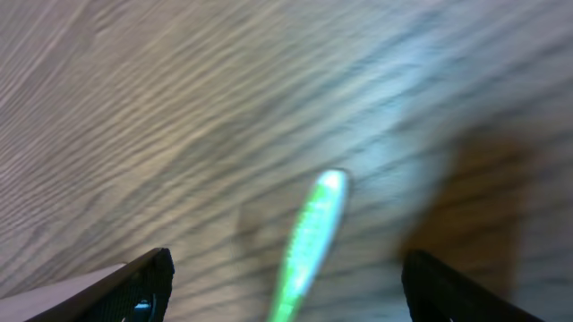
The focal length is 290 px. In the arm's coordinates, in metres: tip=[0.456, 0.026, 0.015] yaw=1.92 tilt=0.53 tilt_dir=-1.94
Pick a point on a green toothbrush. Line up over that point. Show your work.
Green toothbrush: at (320, 211)
Going straight down, the gripper lands at: (307, 242)
Offset right in the picture ≈ 0.006 m
Offset up in the picture ≈ 0.014 m
Picture right, in the arm's axes = (cos(yaw), sin(yaw)) = (cos(1.92), sin(1.92)) = (-0.342, 0.940)
Picture up, in the arm's axes = (-sin(yaw), cos(yaw)) = (-0.940, -0.342)
Move = offset right * picture right + offset up * picture up = 0.006 * (-0.342, 0.940) + 0.014 * (-0.940, -0.342) = (-0.015, 0.001) m
New position = tip + move = (0.456, 0.026) + (-0.015, 0.001) = (0.441, 0.027) m
Length of the move = sqrt((-0.015)^2 + 0.001^2) = 0.015 m
Lined up before moving (within 0.02 m)? 0.015 < 0.02, so yes
